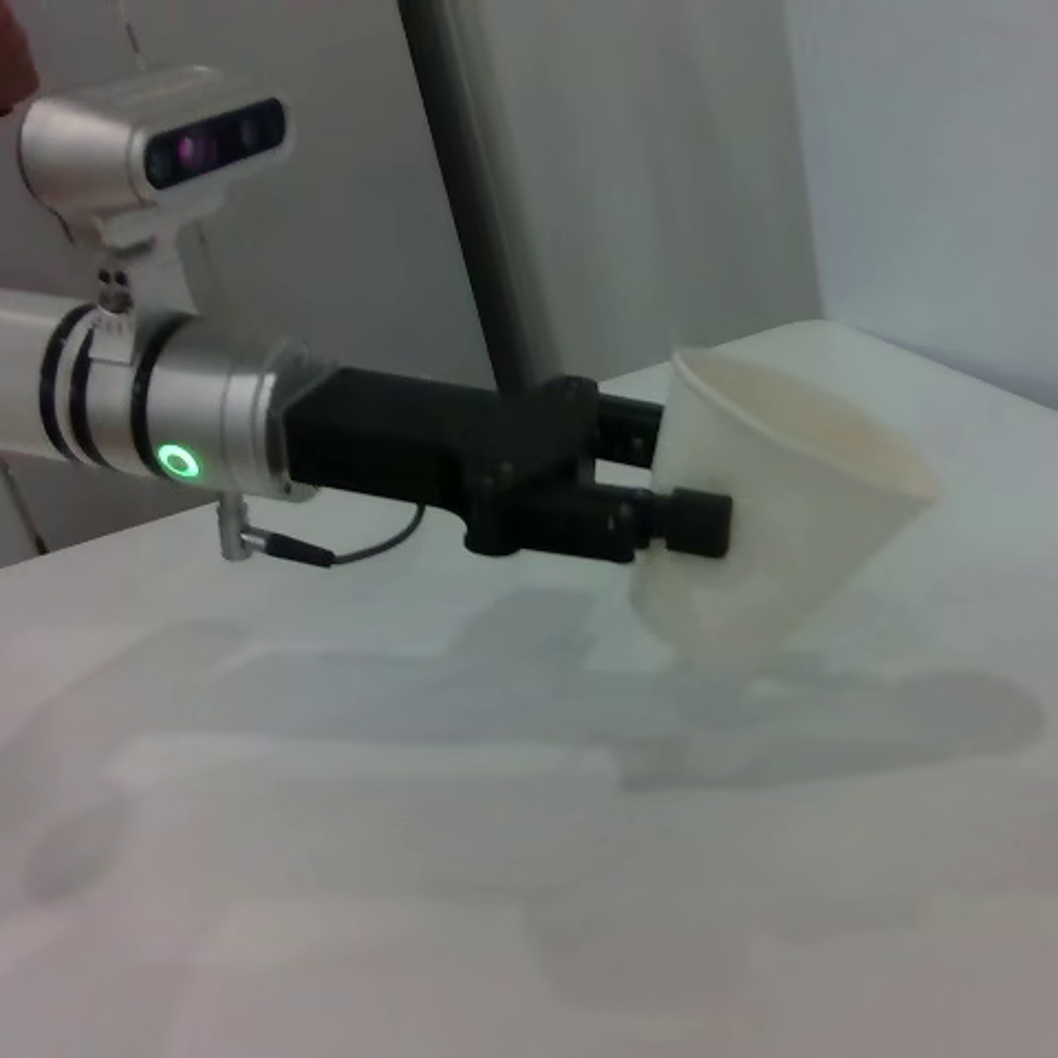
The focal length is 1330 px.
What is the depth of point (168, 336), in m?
0.418
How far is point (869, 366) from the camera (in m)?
0.803
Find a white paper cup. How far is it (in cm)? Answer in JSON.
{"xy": [823, 483], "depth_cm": 39.0}
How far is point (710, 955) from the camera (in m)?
0.393
